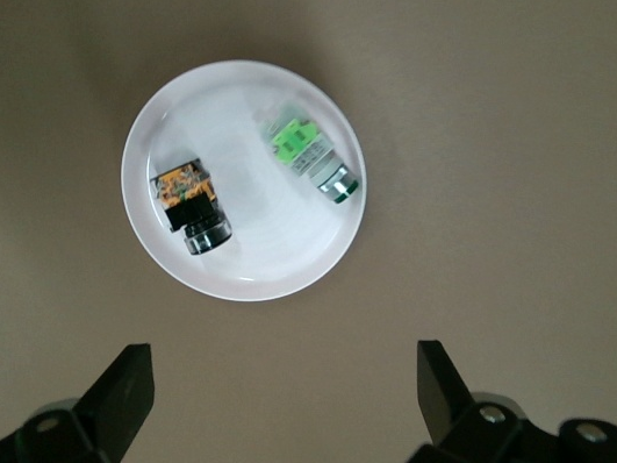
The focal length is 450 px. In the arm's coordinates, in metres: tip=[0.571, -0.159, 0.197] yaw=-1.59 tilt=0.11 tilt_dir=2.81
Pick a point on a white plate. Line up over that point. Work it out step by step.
White plate: pixel (292, 235)
Going straight down, the gripper lands at: (306, 206)
Offset right in the image ≈ -0.012 m
Offset up in the image ≈ -0.024 m
Image right, in the arm's axes = (cos(yaw), sin(yaw)) = (cos(-1.59), sin(-1.59)) = (-0.019, -1.000)
Image up, in the arm's axes = (-sin(yaw), cos(yaw)) = (1.000, -0.019)
Move = offset right × image right + offset up × image up = -0.012 × (-0.019, -1.000) + (-0.024) × (1.000, -0.019) = (-0.024, 0.012) m
Target = tip + move = (0.571, -0.159) + (-0.024, 0.012) = (0.547, -0.147) m
Length of the move = √((-0.024)² + 0.012²) = 0.027 m
Lined up to begin with (within 0.02 m)? 0.027 ≥ 0.02, so no
